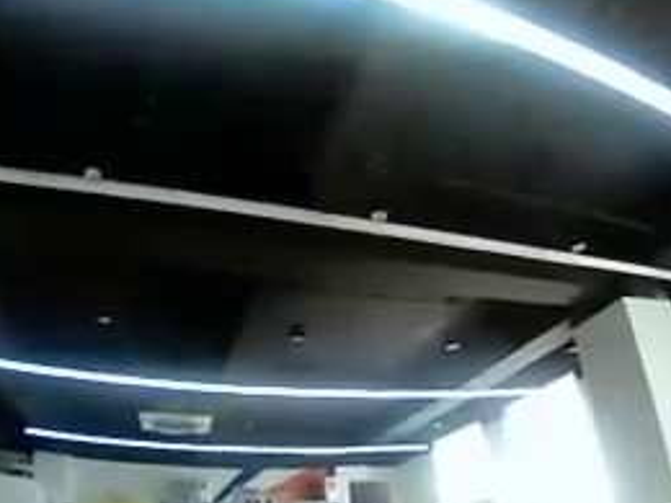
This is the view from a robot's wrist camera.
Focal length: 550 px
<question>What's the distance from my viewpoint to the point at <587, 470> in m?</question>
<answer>5.25 meters.</answer>
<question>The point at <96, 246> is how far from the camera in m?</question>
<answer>3.48 meters.</answer>
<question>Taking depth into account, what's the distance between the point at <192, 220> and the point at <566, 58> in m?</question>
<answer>2.38 meters.</answer>
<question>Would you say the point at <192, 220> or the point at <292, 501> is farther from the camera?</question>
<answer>The point at <292, 501>.</answer>
